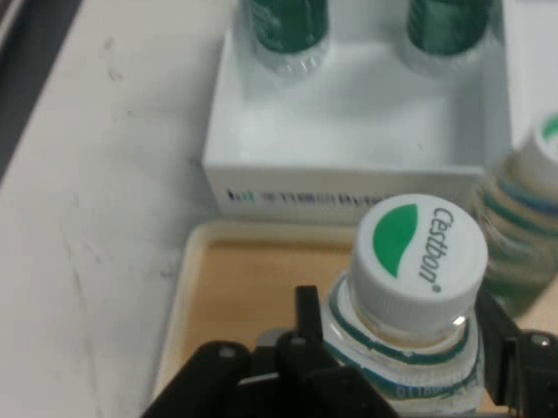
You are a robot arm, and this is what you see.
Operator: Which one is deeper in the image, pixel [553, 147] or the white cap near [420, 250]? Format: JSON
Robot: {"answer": "pixel [553, 147]"}
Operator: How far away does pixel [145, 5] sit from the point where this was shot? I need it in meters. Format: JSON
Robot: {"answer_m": 0.575}
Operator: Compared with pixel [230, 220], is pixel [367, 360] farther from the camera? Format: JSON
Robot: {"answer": false}
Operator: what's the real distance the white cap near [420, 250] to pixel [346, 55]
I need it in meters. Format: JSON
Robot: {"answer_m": 0.395}
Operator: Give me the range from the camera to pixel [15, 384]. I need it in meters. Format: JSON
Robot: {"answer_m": 0.422}
